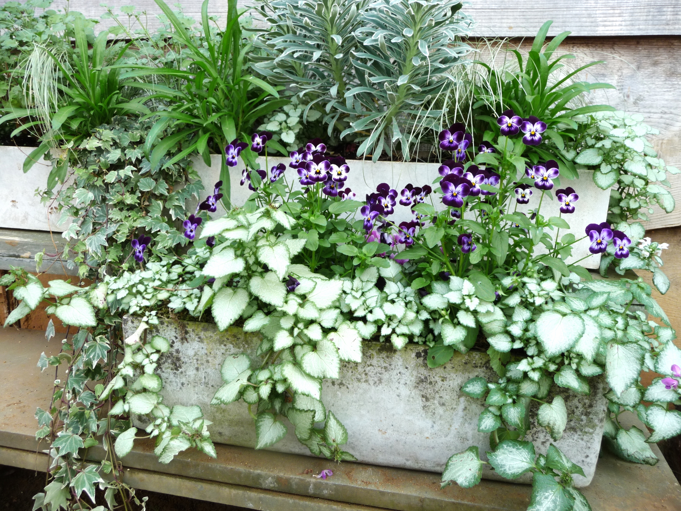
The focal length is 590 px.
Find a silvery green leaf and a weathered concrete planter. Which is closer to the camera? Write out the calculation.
Silvery green leaf: at (623, 365), depth: about 60.9 cm
Weathered concrete planter: at (372, 401), depth: about 69.0 cm
Depths: 60.9 < 69.0
Closer to the camera: silvery green leaf
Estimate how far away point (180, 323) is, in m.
0.71
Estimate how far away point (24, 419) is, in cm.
81.2
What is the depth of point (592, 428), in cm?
65.3
